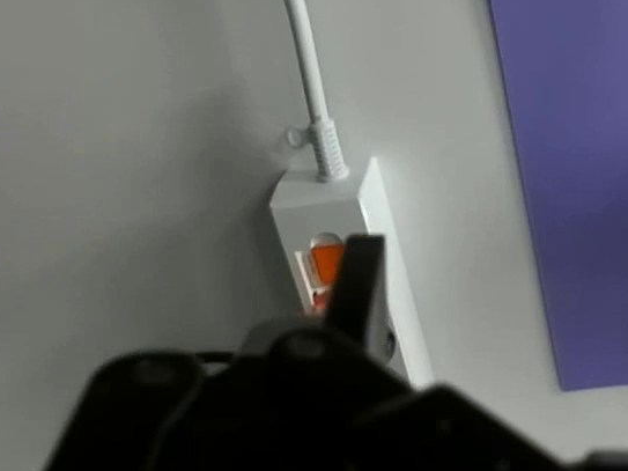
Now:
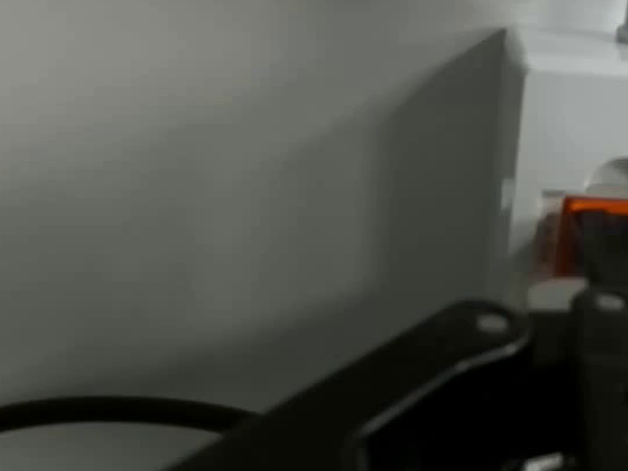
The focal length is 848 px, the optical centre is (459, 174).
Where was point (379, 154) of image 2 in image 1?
[253, 230]
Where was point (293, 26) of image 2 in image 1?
[198, 187]
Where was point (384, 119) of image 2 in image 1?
[250, 216]
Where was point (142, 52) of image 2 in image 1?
[141, 210]
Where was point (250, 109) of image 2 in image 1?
[193, 223]
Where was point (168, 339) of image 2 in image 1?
[193, 325]
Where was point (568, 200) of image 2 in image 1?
[308, 251]
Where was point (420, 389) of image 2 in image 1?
on the gripper
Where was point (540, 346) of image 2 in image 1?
on the gripper
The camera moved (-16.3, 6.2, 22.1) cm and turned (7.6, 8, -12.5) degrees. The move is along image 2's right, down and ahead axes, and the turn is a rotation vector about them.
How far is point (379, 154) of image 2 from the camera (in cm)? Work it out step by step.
Match in image 1: (253, 230)
Lens distortion: small
Without the rotation = (253, 230) rotated by (-7.6, -8, 12.5) degrees = (98, 287)
Disparity in x = 98 − 379 = -281 px
Pixels from centre = 98 − 459 = -361 px
Depth = (focal length × move right − pixels from centre × move ahead) ÷ disparity = (848 × (-16.3) − (-361) × 22.1) ÷ (-281) = (-13822.4 − (-7978.1)) ÷ (-281) = -5844.3 ÷ (-281) = 20.8 cm
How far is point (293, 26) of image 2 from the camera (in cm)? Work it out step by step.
Match in image 1: (198, 187)
Lens distortion: small
Without the rotation = (198, 187) rotated by (-7.6, -8, 12.5) degrees = (51, 229)
Disparity in x = 51 − 293 = -242 px
Pixels from centre = 51 − 459 = -408 px
Depth = (focal length × move right − pixels from centre × move ahead) ÷ disparity = (848 × (-16.3) − (-408) × 22.1) ÷ (-242) = (-13822.4 − (-9016.8)) ÷ (-242) = -4805.6 ÷ (-242) = 19.9 cm
